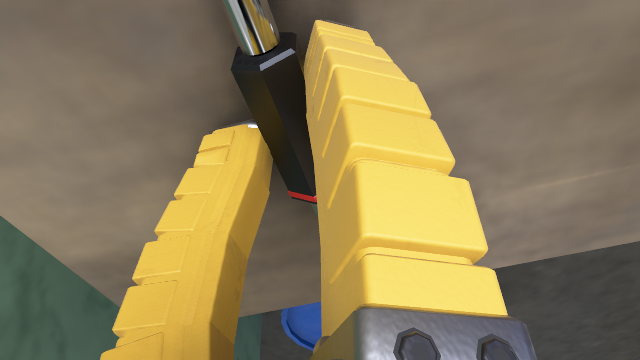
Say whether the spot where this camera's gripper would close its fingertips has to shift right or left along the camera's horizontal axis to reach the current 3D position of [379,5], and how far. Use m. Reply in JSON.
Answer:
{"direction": "right", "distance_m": 0.021}

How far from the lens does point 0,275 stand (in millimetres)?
331

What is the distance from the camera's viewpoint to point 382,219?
4.8 centimetres

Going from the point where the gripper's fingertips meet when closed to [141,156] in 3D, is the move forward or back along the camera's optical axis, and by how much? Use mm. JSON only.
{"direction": "forward", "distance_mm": 19}

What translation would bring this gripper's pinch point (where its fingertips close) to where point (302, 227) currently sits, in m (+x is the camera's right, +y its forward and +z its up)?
(-0.006, 0.054, -0.041)

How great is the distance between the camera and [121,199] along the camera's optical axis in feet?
0.575

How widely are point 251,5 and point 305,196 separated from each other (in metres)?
0.070

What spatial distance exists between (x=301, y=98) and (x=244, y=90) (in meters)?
0.017

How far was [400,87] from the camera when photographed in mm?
75

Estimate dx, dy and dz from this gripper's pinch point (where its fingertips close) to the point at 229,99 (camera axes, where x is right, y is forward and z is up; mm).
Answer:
(-29, 3, 10)

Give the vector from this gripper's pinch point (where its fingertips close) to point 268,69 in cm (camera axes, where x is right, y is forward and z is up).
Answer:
(-1.2, -2.7, 1.3)

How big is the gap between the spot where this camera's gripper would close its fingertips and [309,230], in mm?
71

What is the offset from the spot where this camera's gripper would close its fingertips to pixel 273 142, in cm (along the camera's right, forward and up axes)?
(-1.3, -0.5, -0.6)

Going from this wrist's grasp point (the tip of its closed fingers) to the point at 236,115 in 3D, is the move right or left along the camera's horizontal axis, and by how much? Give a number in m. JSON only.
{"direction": "left", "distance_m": 0.028}

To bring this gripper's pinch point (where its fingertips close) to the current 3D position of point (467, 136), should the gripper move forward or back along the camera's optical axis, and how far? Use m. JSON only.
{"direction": "forward", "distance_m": 0.020}

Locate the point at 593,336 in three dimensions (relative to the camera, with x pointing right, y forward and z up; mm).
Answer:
(1635, 2415, -936)

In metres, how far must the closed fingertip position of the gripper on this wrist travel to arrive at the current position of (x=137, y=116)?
0.064

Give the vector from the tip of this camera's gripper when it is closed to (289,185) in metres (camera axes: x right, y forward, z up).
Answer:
(-0.009, 0.011, -0.020)

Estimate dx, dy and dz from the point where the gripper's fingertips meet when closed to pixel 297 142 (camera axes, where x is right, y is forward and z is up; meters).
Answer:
(-0.005, -0.008, -0.006)

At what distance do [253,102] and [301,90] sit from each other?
0.60 inches
